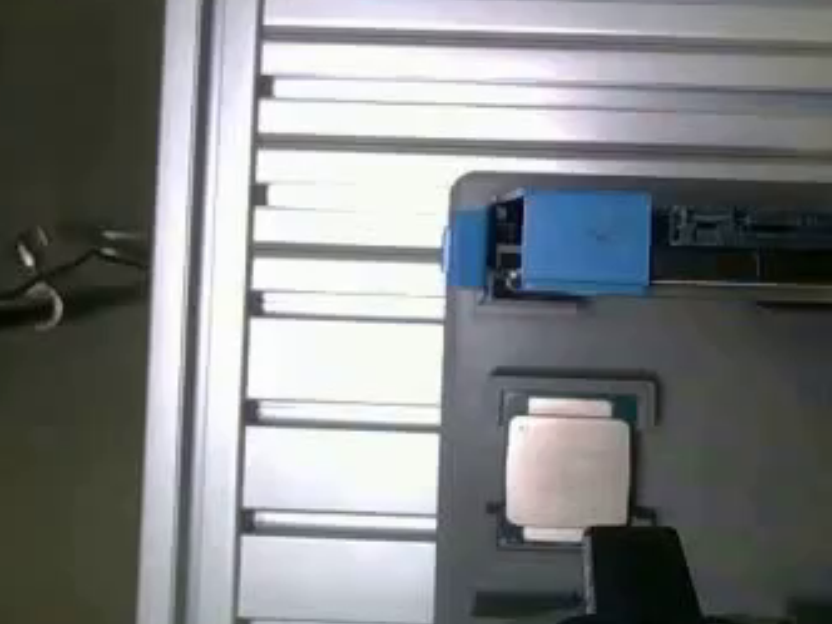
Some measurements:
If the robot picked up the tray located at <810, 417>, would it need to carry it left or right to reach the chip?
left
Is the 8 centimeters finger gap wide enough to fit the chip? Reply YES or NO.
YES
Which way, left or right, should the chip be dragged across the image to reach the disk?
right
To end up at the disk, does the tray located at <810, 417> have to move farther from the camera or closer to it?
closer
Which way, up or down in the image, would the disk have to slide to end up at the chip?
down
